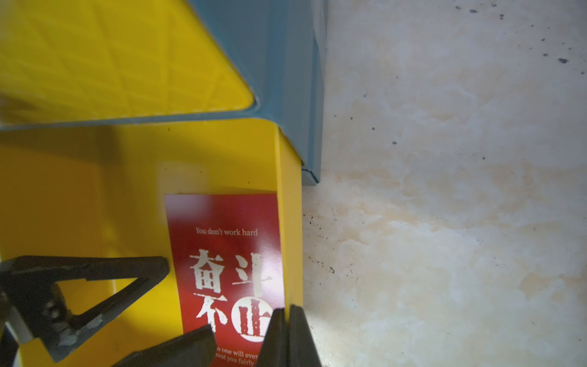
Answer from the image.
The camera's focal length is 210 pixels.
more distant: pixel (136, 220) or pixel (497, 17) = pixel (497, 17)
